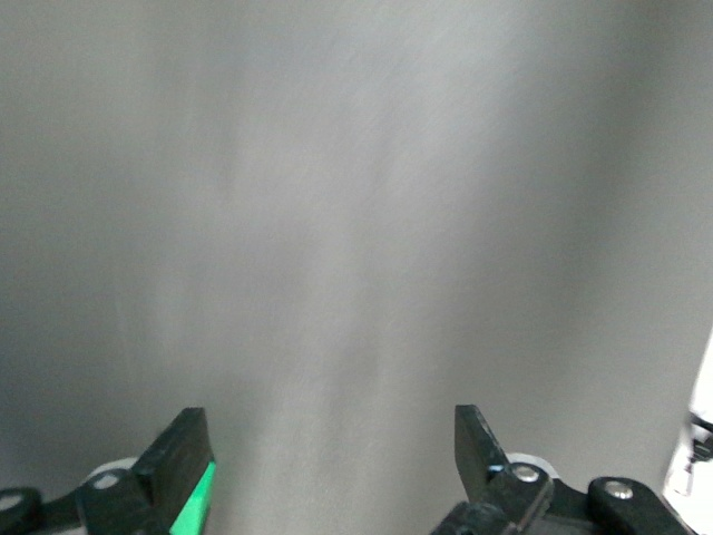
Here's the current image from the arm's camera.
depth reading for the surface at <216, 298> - 289 mm.
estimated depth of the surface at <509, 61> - 275 mm.
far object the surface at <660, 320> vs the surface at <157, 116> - The surface at <660, 320>.
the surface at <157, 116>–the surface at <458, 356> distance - 254 mm.
